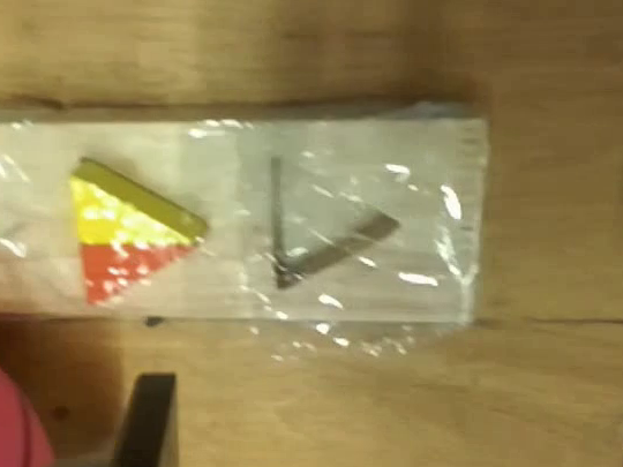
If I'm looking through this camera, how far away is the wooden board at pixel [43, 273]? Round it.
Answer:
Approx. 22 centimeters
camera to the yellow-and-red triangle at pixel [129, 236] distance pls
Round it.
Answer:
Approx. 20 centimeters
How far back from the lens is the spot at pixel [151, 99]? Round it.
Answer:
Approx. 22 centimeters
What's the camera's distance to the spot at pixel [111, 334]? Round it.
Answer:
Approx. 25 centimeters
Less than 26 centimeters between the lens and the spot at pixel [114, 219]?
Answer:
Yes
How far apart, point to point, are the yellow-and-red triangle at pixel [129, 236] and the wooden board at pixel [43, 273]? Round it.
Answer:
Approx. 4 centimeters
